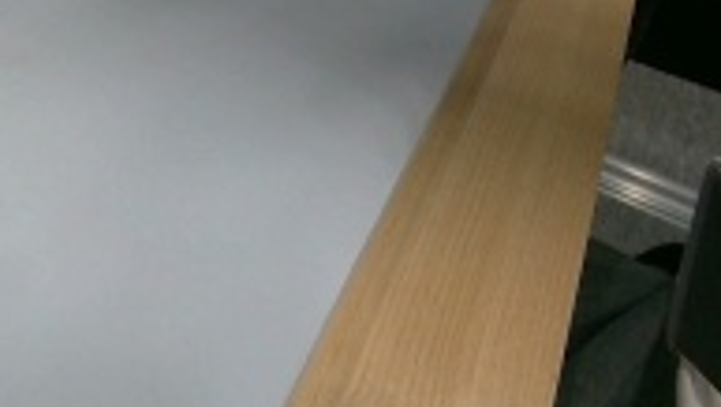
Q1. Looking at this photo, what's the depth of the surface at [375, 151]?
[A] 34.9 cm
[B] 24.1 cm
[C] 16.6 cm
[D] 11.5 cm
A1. [B] 24.1 cm

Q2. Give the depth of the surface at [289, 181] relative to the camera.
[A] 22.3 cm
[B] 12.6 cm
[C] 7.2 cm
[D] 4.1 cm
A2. [A] 22.3 cm

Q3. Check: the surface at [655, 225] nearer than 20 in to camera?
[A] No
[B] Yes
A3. [A] No

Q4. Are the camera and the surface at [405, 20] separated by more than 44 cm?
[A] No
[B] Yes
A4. [A] No

